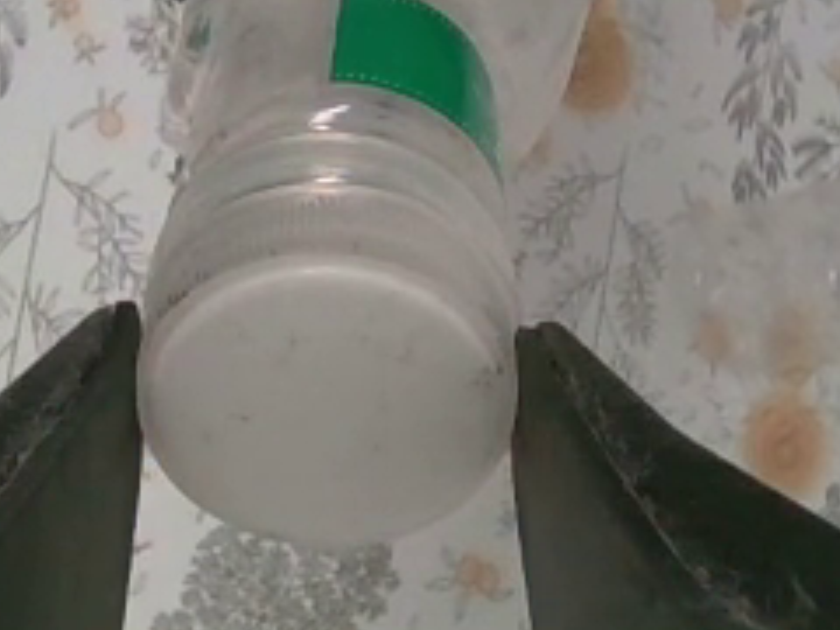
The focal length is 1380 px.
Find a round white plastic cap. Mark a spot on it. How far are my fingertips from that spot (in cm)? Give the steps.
Where the fingertips would meet: at (326, 350), depth ≈ 14.9 cm
Round white plastic cap: at (323, 397), depth ≈ 13.6 cm
Forward = object depth - fingertip depth = 13.6 - 14.9 = -1.3 cm
Right of the fingertips ≈ 0.0 cm
Down from the fingertips ≈ 0.3 cm
Total distance = √(forward² + right² + down²) = √((-1.3)² + 0.0² + 0.3²) = 1.3 cm
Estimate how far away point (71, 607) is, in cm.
10.8
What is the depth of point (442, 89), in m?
0.164
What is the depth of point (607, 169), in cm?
52.9
